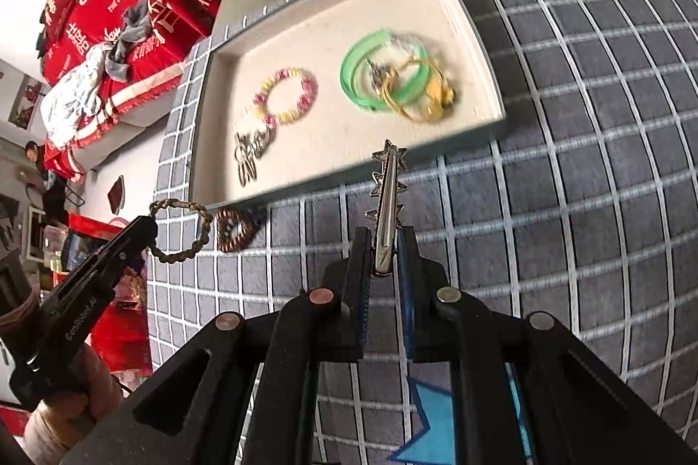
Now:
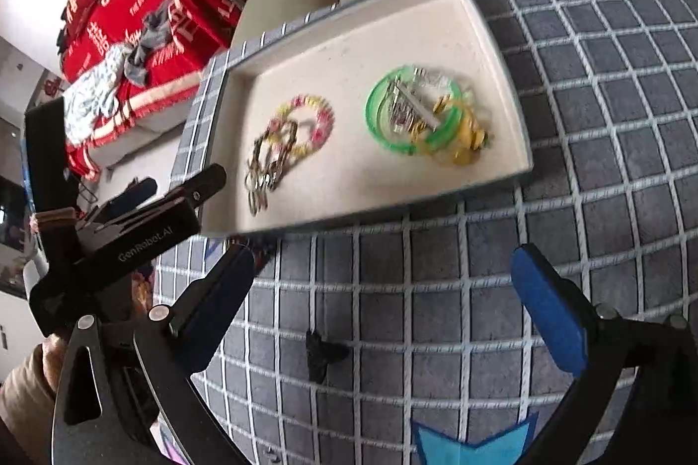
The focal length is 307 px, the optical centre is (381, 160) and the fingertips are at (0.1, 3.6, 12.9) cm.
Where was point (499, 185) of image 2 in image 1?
[474, 137]
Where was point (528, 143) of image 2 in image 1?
[499, 96]
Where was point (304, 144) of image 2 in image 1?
[290, 113]
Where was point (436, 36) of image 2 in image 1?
[410, 6]
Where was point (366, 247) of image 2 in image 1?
[353, 204]
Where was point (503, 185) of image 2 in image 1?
[479, 138]
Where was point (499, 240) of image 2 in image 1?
[479, 189]
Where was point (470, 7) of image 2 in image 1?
out of view
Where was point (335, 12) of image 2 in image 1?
out of view
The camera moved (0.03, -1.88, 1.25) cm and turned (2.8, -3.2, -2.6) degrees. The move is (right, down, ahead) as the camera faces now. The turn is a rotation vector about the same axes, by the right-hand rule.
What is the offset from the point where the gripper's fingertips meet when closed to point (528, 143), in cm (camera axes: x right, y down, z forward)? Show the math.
Same point in image 1: (499, 96)
Lens distortion: too large to triangulate
Depth by eye ~ 16.0 cm
Right of the camera ~ 8.4 cm
Down from the camera ~ -1.0 cm
From the fingertips = (right, down, depth) - fingertips = (8.4, -1.0, 16.0) - (0.1, 3.6, 12.9) = (8.3, -4.6, 3.1) cm
Between the fingers? no
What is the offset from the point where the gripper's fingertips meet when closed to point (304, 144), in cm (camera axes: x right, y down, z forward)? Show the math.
Same point in image 1: (290, 113)
Lens distortion: too large to triangulate
Depth by eye ~ 26.1 cm
Right of the camera ~ -6.7 cm
Down from the camera ~ -1.4 cm
From the fingertips = (right, down, depth) - fingertips = (-6.7, -1.4, 26.1) - (0.1, 3.6, 12.9) = (-6.8, -5.0, 13.2) cm
Between the fingers? no
